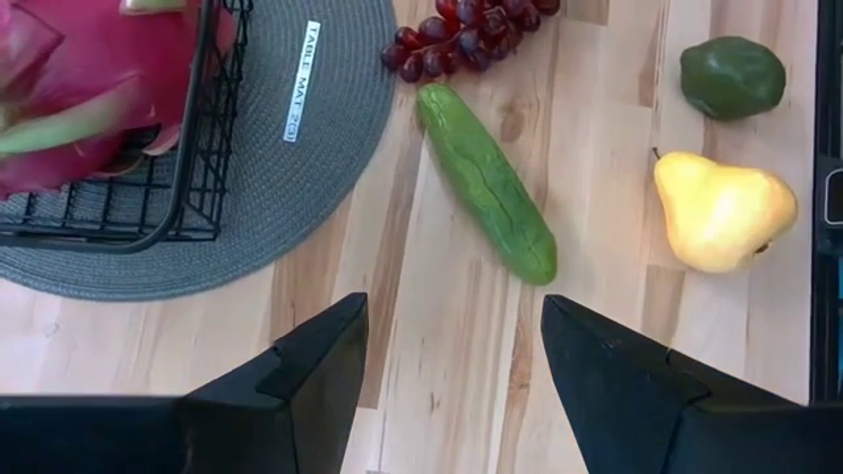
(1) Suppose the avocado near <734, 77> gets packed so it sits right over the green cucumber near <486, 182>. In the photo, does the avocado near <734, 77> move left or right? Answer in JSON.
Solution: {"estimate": "left"}
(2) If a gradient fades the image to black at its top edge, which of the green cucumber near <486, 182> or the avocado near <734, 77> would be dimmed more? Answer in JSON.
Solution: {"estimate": "the avocado"}
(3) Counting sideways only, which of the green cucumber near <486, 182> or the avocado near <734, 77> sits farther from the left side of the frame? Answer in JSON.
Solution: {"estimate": "the avocado"}
